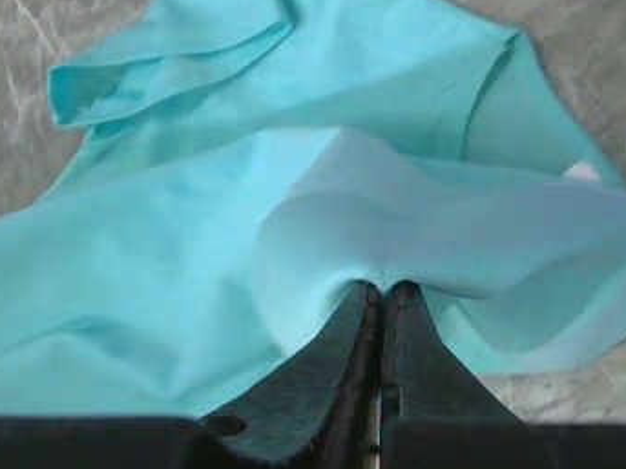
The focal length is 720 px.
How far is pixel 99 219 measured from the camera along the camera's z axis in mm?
396

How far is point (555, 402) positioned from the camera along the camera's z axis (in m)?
0.35

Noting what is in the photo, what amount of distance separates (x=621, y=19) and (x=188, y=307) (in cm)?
26.4

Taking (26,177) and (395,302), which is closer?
(395,302)

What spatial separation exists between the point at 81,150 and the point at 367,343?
0.37 metres

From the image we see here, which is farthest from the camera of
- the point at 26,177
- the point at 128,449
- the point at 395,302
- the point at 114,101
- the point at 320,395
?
the point at 26,177

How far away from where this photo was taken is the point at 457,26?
1.199ft

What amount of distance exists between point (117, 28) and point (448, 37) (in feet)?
0.68

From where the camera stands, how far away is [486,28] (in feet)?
1.18

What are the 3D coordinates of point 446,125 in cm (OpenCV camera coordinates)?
(6.9, -5.7, 36.5)

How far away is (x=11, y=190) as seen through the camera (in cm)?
48.8

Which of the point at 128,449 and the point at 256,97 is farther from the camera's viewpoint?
the point at 256,97

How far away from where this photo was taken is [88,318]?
15.83 inches

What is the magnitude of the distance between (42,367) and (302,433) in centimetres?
36.8

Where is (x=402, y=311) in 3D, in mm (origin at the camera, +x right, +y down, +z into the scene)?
(16, 13, 123)

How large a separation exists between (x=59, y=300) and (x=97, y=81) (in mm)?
127

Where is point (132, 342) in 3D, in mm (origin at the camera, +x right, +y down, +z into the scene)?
(-94, 56, 397)

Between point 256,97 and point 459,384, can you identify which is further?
point 256,97

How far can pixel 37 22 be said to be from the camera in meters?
0.48

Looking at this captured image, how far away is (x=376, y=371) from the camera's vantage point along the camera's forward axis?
4.21 inches

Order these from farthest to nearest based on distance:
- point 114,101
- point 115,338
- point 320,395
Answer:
point 114,101, point 115,338, point 320,395

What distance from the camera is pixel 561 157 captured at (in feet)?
1.13

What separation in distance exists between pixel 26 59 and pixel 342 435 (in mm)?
467
